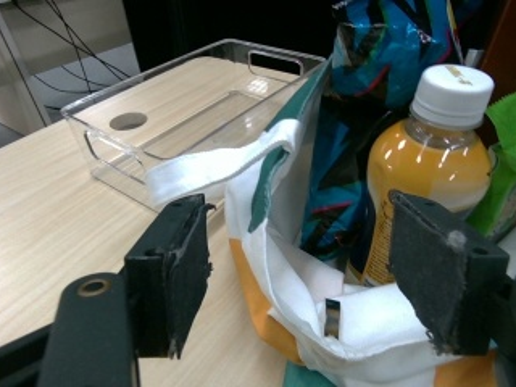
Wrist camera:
Query: Should the bottle go down or up in the frame in order to reach the white cap seen at (453, 92)?
Result: Up.
Query: Assess: is the white cap seen at (453, 92) narrow enough for a finger spread of 1 cm?
Result: No.
Query: To be horizontally centred in the wrist-camera photo, does the bottle need to move right or left?
Result: Left.
Query: To be horizontally centred in the wrist-camera photo, does the white cap seen at (453, 92) need to move right or left?
Result: Left.
